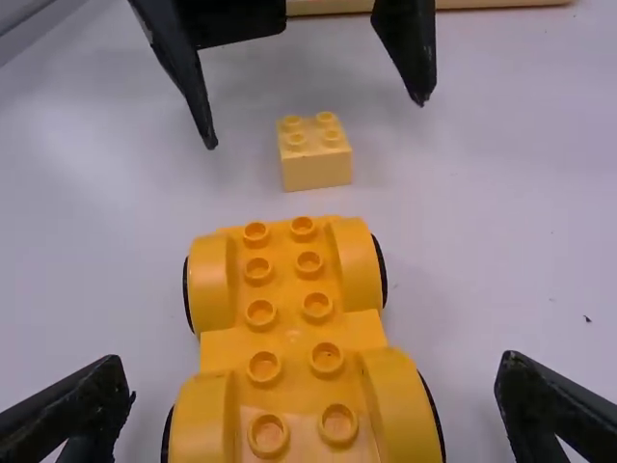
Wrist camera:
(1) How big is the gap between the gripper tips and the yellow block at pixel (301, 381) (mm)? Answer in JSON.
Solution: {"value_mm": 3}
